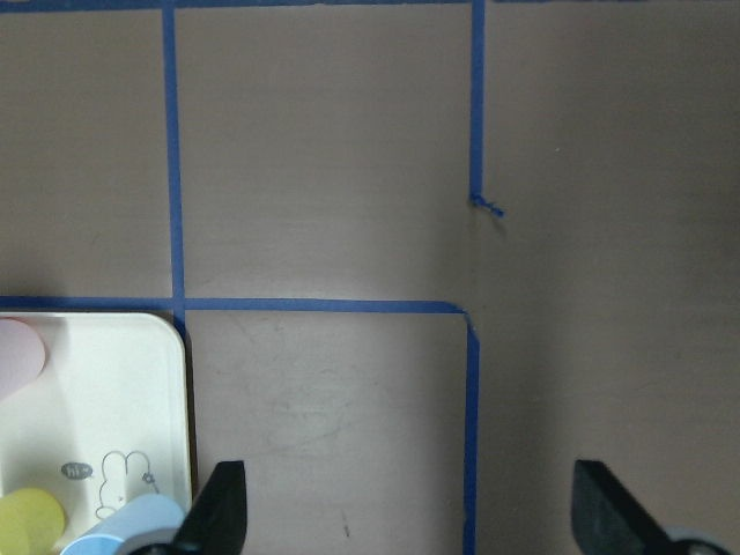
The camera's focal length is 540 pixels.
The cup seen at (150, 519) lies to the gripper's left.
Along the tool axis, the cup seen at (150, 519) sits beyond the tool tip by 24 cm.
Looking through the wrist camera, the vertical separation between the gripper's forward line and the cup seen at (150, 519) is 16 cm down.
